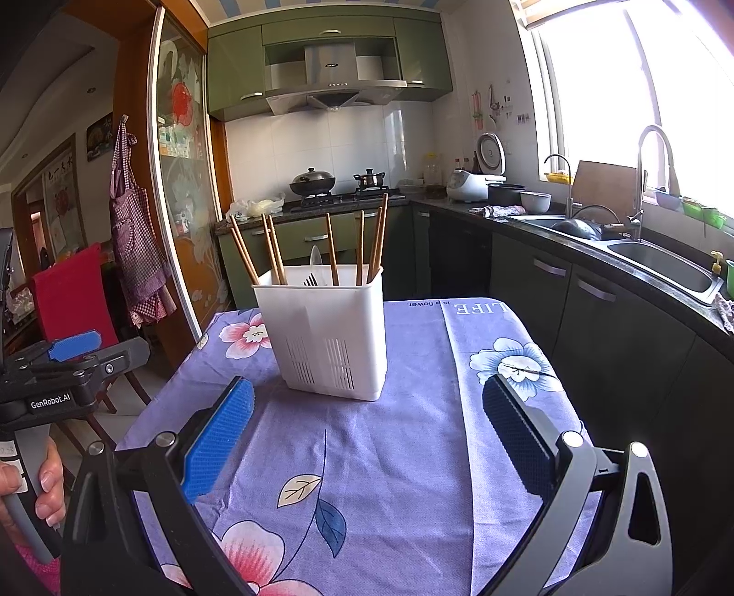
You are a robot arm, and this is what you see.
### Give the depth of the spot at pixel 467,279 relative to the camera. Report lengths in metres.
About 1.22 metres from the camera.

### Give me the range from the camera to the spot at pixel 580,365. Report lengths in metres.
I'd estimate 0.59 metres.

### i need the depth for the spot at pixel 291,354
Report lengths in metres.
The spot at pixel 291,354 sits about 0.33 metres away.

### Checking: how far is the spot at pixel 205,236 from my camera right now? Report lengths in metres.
1.47 metres or so.

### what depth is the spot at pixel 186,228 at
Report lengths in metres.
The spot at pixel 186,228 sits about 1.22 metres away.

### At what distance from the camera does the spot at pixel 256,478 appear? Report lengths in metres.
0.24 metres.

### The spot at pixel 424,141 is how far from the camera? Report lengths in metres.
About 2.09 metres.

